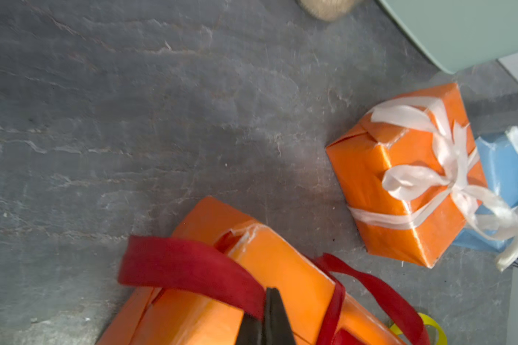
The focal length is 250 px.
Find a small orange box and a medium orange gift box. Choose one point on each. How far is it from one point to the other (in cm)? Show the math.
Small orange box: pixel (376, 146), depth ≈ 21.6 cm
Medium orange gift box: pixel (405, 160), depth ≈ 22.1 cm
Gap in the image plane ≈ 3.1 cm
Depth gap = 22.1 − 21.6 = 0.5 cm
Straight-line distance = √(gap in the image plane² + depth gap²) = √(3.1² + 0.5²) = 3.1 cm
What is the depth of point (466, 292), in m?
0.40
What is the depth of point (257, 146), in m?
0.24
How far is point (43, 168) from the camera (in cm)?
17.0
